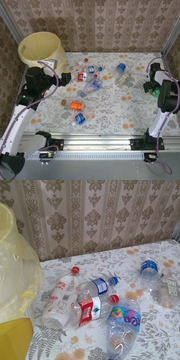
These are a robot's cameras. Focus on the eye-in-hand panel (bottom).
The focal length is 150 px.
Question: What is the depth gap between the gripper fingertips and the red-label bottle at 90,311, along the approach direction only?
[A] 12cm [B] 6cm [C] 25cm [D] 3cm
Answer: [C]

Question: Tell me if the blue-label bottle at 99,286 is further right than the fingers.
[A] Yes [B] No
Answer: [B]

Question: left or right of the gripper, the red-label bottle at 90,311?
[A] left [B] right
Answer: [A]

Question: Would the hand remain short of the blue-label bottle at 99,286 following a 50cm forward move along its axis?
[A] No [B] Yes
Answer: [A]

